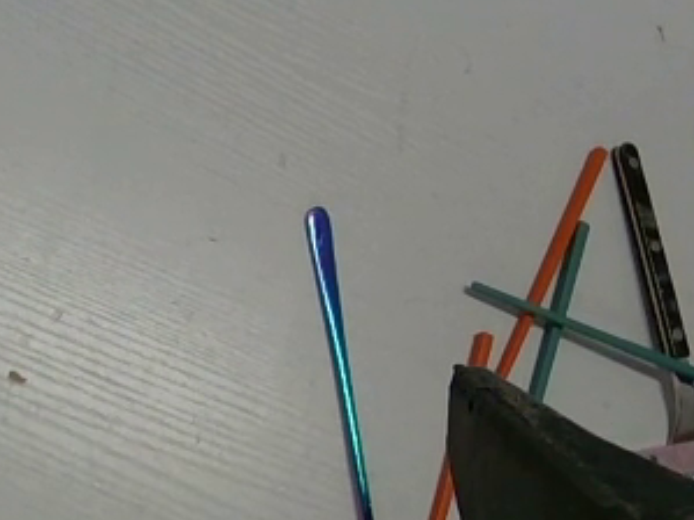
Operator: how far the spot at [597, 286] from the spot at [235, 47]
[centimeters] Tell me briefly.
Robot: Measured point to point, the spot at [597, 286] and the spot at [235, 47] are 21.7 centimeters apart.
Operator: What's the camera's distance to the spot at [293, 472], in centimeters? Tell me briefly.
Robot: The spot at [293, 472] has a depth from the camera of 38.0 centimeters.
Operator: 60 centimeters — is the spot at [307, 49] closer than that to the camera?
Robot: Yes.
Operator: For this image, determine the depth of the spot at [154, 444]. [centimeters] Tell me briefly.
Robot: The distance between the lens and the spot at [154, 444] is 35.6 centimeters.
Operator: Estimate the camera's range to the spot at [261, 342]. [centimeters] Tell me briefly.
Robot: The camera is separated from the spot at [261, 342] by 38.7 centimeters.
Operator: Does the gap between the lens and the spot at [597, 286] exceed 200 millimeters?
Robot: Yes.
